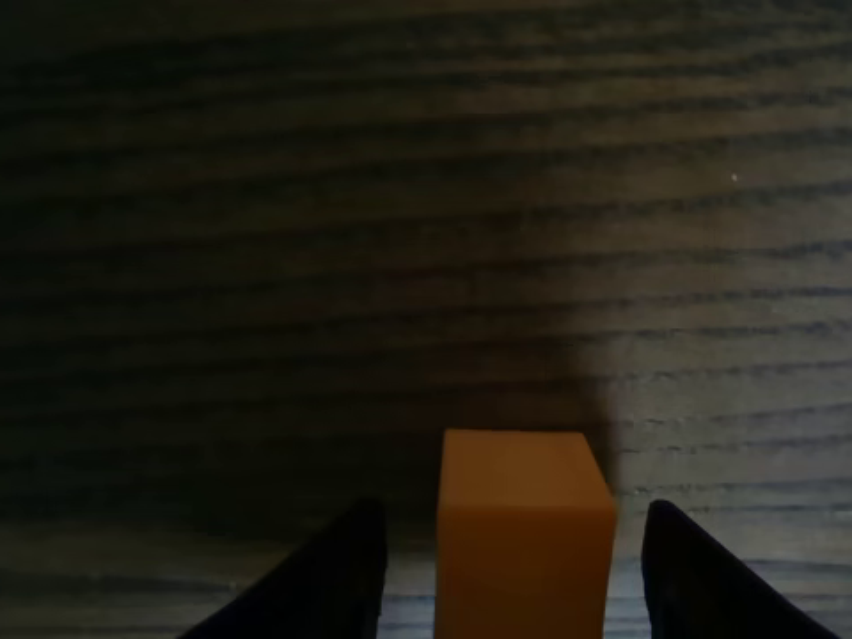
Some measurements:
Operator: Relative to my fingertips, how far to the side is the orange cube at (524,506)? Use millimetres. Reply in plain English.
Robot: Close to 3 millimeters right.
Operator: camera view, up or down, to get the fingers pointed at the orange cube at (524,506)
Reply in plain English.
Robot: Up, in the camera frame.
